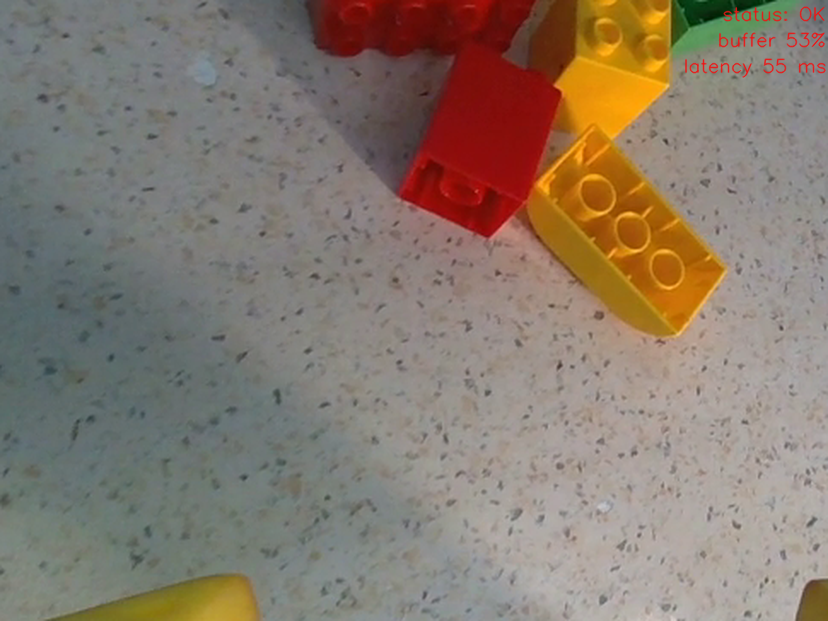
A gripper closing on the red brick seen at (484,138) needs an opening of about 3.2 centimetres.
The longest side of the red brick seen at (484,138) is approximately 4.8 centimetres.
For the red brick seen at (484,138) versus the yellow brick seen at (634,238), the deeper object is the yellow brick.
